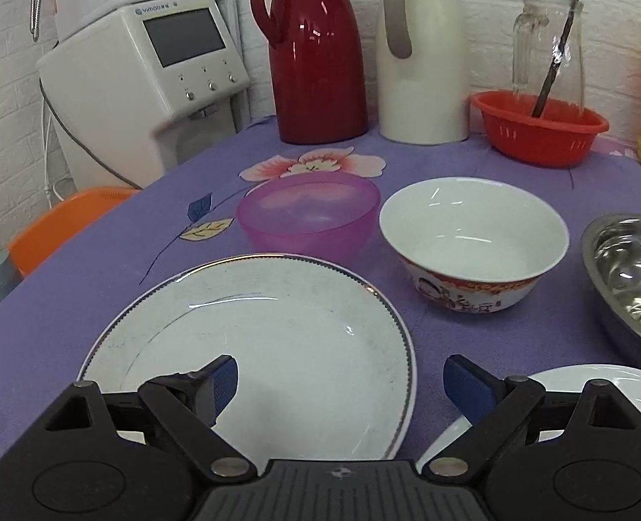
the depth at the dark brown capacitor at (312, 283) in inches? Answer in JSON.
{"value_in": null}
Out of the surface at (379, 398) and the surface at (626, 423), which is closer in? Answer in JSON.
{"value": "surface at (626, 423)"}
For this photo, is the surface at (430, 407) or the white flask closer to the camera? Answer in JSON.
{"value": "surface at (430, 407)"}
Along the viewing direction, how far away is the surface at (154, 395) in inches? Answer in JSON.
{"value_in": 3.1}
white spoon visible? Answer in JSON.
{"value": false}
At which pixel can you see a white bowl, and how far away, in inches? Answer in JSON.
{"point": [472, 241], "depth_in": 9.5}
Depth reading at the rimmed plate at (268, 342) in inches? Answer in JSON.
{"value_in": 7.2}
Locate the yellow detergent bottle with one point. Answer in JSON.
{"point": null}
